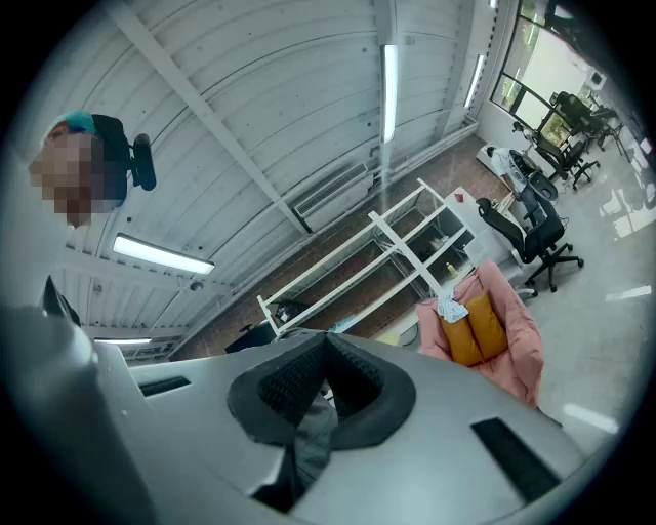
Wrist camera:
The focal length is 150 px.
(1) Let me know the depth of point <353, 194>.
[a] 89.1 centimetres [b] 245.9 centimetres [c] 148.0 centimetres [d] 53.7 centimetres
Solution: b
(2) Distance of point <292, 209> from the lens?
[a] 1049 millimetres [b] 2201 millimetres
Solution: b
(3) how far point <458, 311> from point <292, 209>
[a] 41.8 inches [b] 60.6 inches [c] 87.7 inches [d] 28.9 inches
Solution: c
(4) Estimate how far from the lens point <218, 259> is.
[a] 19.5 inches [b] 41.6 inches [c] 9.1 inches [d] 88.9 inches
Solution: d
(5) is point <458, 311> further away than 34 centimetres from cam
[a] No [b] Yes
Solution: b
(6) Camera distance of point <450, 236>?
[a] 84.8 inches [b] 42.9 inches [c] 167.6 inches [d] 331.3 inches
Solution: a
